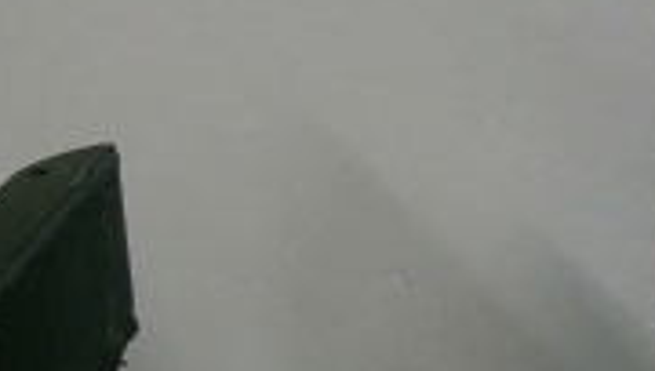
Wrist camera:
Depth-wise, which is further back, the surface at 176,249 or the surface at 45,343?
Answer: The surface at 176,249.
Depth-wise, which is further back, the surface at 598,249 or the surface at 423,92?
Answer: The surface at 423,92.
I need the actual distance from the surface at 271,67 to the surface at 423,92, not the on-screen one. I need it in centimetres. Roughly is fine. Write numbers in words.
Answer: Three centimetres.
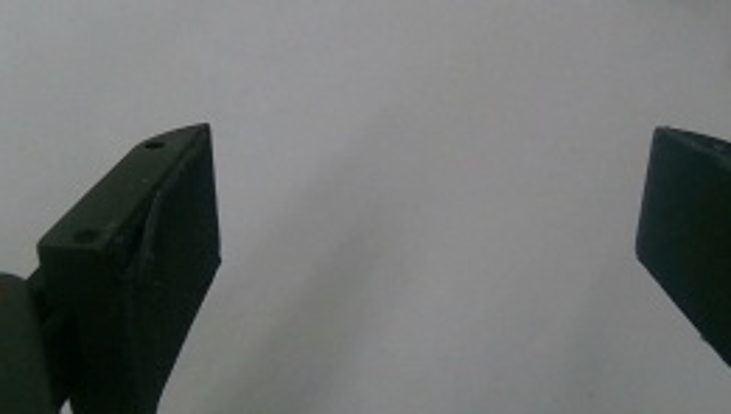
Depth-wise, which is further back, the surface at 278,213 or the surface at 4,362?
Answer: The surface at 278,213.
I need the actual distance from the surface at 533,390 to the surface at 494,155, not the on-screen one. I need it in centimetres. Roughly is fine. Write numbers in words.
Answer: Seven centimetres.
